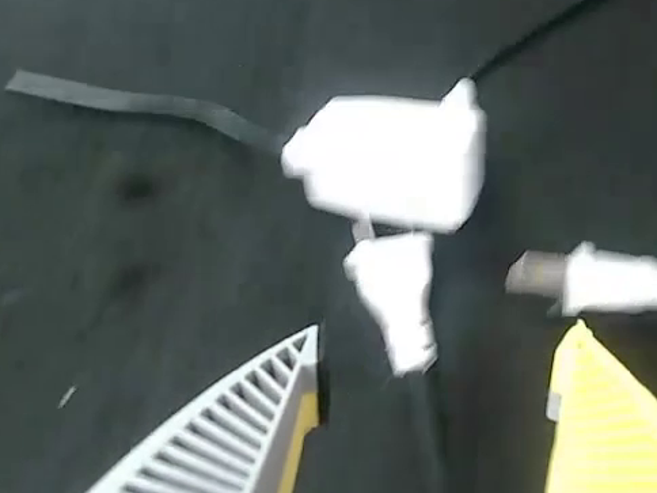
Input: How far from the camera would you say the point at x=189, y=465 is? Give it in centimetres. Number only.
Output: 8.9
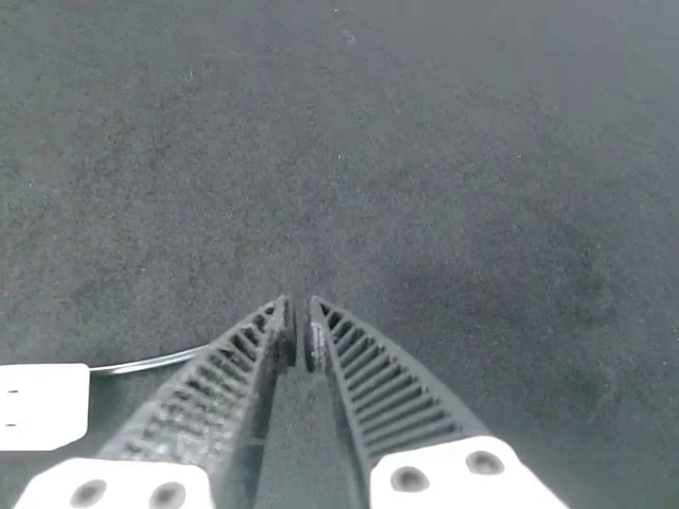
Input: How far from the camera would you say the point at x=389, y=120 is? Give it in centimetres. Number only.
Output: 26.1
